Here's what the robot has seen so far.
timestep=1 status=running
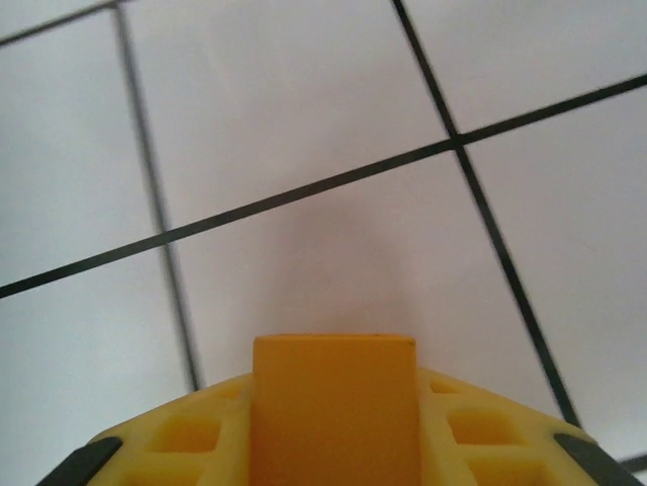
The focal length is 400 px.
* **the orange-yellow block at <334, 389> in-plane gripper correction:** Right: 0 millimetres / up: 13 millimetres.
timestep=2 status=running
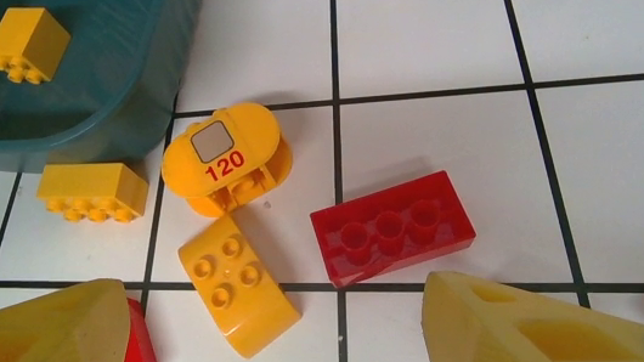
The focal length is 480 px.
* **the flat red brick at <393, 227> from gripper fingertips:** 128 millimetres.
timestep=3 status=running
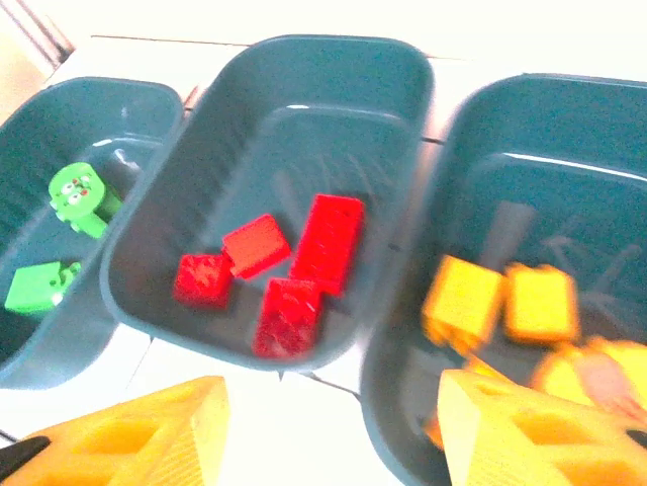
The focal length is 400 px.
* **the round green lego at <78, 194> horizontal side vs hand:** Left.
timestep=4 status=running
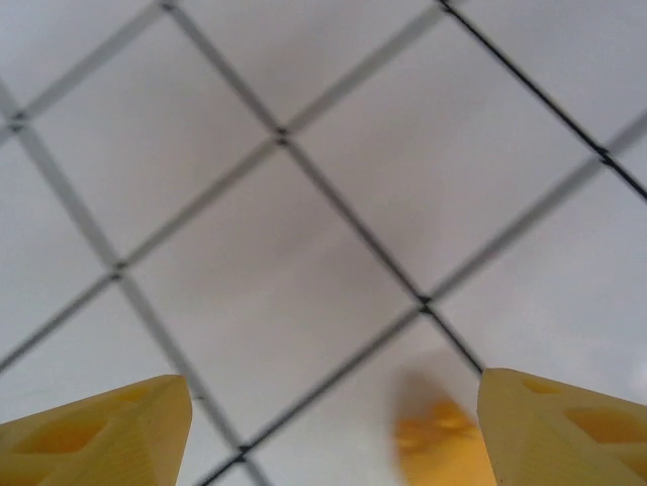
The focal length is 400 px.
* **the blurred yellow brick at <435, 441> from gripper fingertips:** 66 millimetres.
